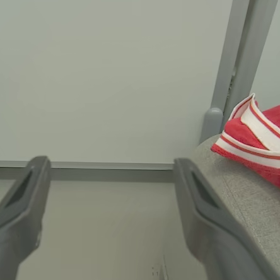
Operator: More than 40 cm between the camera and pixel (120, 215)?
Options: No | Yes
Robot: Yes
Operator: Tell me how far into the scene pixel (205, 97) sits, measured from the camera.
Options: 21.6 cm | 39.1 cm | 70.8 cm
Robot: 70.8 cm
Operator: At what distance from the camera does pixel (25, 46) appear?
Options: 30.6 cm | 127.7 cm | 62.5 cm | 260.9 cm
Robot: 62.5 cm
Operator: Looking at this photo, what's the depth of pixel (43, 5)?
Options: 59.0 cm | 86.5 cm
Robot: 59.0 cm
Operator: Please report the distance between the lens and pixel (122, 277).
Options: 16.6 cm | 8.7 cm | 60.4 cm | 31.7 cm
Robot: 60.4 cm
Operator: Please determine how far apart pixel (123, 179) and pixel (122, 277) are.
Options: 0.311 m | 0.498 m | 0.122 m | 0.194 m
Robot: 0.311 m
